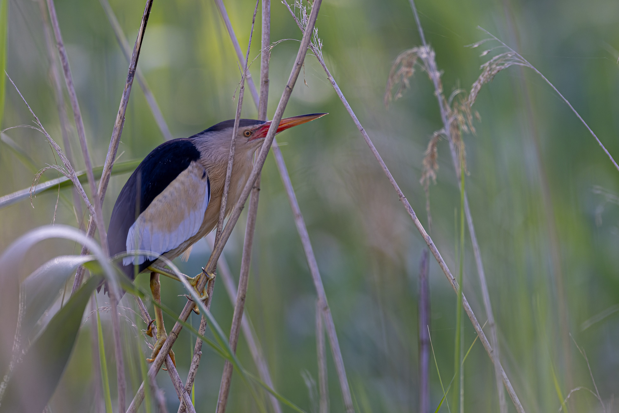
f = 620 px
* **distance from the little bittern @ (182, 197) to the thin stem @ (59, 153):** 6 inches
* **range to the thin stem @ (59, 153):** 19 inches
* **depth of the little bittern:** 24 inches
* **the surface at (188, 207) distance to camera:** 24 inches
